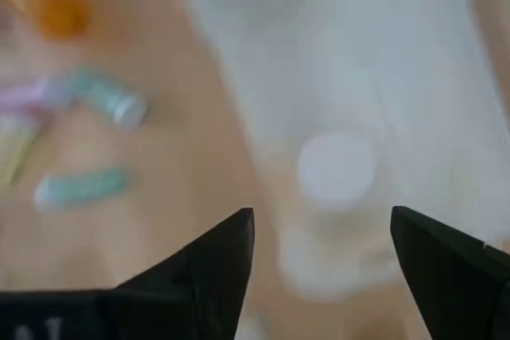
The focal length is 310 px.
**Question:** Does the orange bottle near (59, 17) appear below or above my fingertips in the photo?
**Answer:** In the photo, the orange bottle near (59, 17) is above the fingertips.

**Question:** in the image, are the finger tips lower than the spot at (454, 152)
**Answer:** Yep.

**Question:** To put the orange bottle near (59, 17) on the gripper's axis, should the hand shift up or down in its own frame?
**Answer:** Move the gripper up.

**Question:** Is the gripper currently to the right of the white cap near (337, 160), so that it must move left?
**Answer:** nope

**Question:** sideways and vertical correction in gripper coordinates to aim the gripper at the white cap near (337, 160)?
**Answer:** Go 2.2 centimeters to the right and 2.6 centimeters down.

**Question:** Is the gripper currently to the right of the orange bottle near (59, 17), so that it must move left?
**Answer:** yep

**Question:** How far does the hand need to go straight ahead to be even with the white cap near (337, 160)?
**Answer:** Roughly 14.4 centimeters.

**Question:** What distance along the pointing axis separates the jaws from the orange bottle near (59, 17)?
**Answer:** Close to 18.2 centimeters.

